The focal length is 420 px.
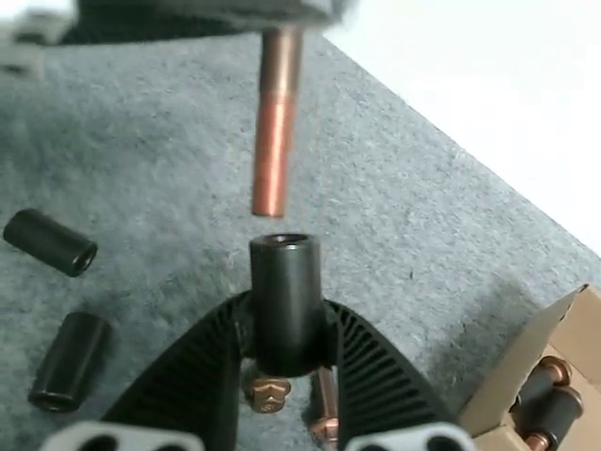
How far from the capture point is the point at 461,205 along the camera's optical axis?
1.222ft

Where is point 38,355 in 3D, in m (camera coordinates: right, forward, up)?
(-0.107, 0.166, -0.051)

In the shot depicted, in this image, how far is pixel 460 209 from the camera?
0.367 metres

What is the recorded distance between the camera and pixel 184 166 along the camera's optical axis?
10.41 inches

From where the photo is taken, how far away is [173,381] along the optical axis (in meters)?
0.086

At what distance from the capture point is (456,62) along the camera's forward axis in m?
0.423

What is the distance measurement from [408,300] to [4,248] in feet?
0.714

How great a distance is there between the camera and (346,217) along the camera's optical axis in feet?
0.974

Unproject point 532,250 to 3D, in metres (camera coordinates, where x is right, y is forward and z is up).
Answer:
(0.193, 0.372, -0.022)

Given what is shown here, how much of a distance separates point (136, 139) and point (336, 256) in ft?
0.472

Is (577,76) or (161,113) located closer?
(161,113)

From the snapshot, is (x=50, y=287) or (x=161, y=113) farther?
(x=161, y=113)

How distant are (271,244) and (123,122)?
0.199 metres

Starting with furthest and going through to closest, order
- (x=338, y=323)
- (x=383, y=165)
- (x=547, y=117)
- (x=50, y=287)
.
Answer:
(x=547, y=117), (x=383, y=165), (x=50, y=287), (x=338, y=323)

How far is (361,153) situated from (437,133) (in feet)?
0.415

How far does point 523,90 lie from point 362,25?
181 mm

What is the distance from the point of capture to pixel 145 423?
7.4cm

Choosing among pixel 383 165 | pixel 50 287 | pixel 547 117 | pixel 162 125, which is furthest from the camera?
pixel 547 117

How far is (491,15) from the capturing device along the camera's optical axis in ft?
1.281

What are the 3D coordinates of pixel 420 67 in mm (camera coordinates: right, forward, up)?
(113, 444, 166)

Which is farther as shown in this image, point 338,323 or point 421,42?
point 421,42

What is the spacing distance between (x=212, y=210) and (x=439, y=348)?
0.520 ft

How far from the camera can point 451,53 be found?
0.422 meters
